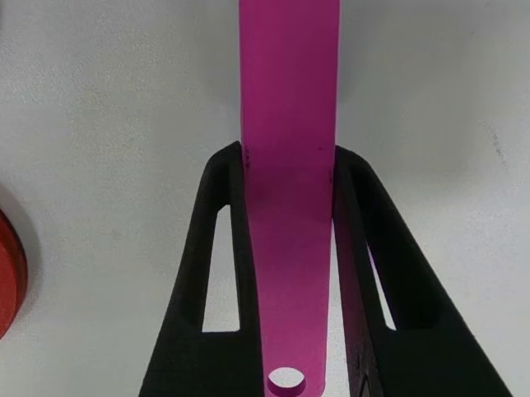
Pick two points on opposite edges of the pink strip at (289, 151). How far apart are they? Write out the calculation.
Real size ~ 1.9 cm
Opposite edges: (244, 151), (333, 151)
Size in pixels = 333 - 244 = 89 px
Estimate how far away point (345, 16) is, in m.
0.12
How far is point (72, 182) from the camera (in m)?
0.14
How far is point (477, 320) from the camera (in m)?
0.16
